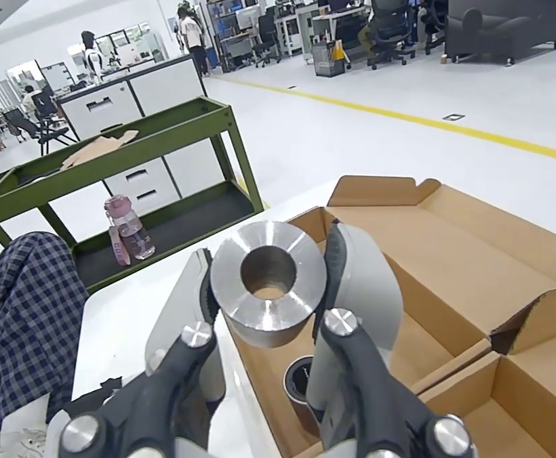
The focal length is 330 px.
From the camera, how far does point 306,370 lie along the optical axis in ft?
1.029

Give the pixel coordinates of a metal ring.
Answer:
(270, 281)

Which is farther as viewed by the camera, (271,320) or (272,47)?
(272,47)

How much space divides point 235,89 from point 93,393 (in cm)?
556.0

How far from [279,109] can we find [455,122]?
200.4 centimetres

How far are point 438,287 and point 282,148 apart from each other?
2.469m

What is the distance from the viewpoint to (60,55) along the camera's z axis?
5611mm

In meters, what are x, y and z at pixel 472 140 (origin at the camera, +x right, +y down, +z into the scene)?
(1.195, -0.548, 1.994)

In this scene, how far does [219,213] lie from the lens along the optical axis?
1160mm

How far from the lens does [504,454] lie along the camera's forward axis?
25.5 cm

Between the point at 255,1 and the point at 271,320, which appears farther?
the point at 255,1

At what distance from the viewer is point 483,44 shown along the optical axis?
10.380 ft

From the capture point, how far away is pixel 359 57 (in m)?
4.692

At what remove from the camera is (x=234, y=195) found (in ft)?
4.076

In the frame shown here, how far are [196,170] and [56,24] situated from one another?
18.589 feet

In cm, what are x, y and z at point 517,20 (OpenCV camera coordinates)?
(216.5, -189.8, 286.9)

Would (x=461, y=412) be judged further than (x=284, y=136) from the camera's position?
No

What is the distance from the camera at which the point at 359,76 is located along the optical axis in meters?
4.115
